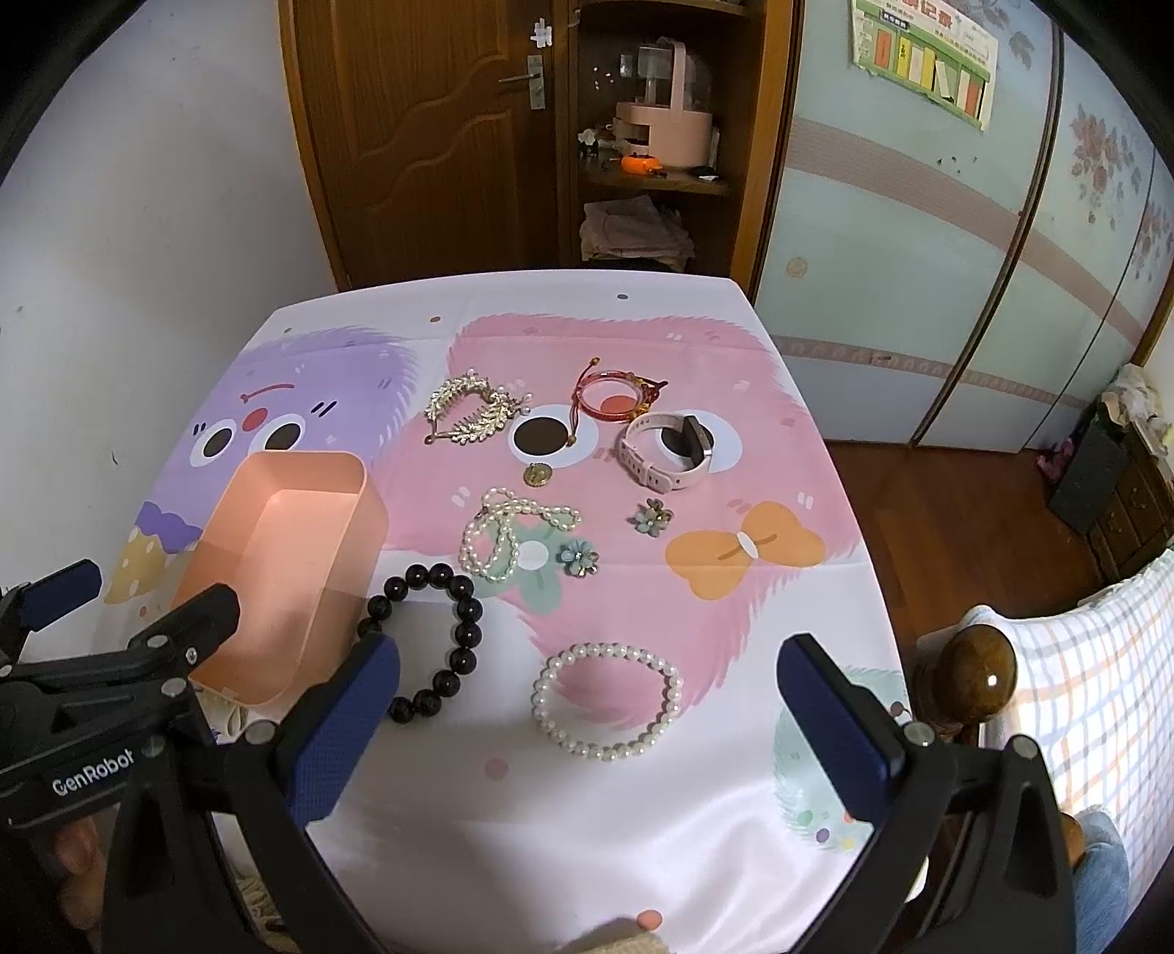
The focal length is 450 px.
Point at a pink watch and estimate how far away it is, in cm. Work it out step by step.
Pixel: (650, 475)
Endpoints: (617, 453), (712, 453)
Size in pixels = 712 - 617 = 95 px
Physical size ≈ 6.7 cm
Depth = focal length * physical size / size in pixels = 450 * 6.7 / 95 = 31.7 cm
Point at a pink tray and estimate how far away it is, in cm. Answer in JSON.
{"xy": [295, 531], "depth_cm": 28.1}
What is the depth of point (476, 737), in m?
0.210
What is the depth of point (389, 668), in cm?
9.9
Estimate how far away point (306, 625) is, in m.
0.240
